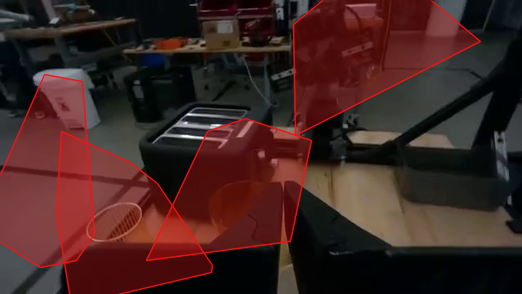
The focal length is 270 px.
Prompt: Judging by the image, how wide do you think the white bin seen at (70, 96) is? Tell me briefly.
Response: Probably around 0.44 metres.

